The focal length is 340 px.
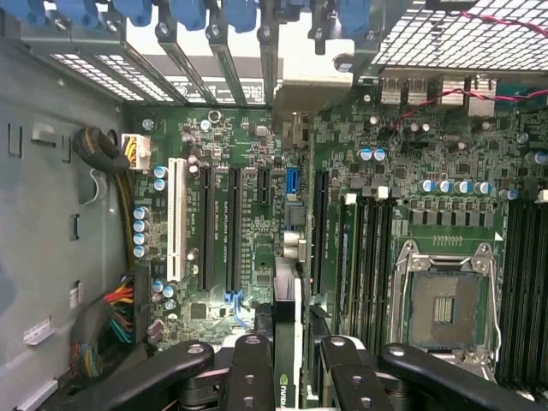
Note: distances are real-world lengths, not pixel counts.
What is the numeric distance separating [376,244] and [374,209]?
26mm

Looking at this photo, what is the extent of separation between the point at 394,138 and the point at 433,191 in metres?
0.048

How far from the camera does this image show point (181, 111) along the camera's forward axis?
240 mm

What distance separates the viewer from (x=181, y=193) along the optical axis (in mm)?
232

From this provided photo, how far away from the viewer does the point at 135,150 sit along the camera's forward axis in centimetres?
21.9

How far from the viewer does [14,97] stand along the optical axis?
0.459 ft

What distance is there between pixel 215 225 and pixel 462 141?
185mm

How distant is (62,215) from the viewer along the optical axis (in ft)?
0.578

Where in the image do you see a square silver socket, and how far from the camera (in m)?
(446, 303), 0.248 m

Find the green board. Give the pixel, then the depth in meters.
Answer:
[257, 145], 0.242 meters

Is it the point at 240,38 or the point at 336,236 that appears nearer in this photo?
the point at 240,38

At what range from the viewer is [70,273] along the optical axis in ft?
0.605

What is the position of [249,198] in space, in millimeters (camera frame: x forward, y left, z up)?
(244, 17, 8)

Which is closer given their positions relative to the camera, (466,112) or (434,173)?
(466,112)

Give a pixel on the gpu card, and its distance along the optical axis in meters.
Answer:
(286, 316), 0.131 meters

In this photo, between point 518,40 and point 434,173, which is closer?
point 518,40

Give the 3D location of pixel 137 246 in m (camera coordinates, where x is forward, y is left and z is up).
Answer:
(0.239, 0.097, -0.026)

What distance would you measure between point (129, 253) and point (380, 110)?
20.8cm

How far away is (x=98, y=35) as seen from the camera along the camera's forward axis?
0.132 m

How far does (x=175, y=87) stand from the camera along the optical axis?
0.199 m
